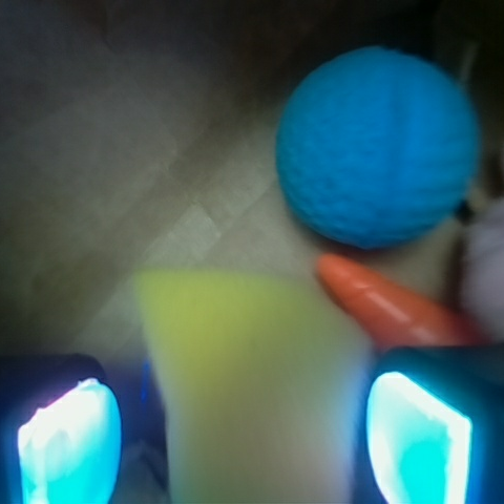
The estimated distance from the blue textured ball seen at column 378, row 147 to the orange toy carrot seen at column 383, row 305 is 34 mm.
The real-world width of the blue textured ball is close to 37 mm.
